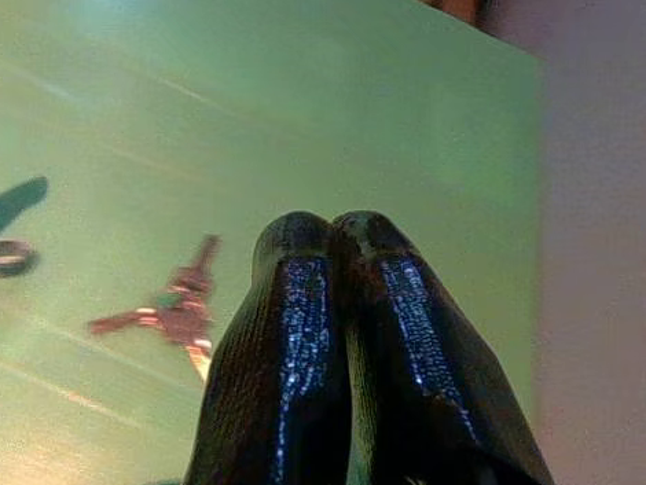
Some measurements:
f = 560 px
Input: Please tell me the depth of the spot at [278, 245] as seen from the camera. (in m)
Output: 0.084 metres or so.
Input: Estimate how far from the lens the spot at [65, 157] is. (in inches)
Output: Maybe 11.2 inches.
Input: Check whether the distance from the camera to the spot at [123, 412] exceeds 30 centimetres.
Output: no
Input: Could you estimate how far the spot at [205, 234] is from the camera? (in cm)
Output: About 29.0 centimetres from the camera.
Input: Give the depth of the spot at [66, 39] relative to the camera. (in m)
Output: About 0.332 metres from the camera.
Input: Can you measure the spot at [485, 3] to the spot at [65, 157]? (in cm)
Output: Around 66.6 centimetres, point to point.
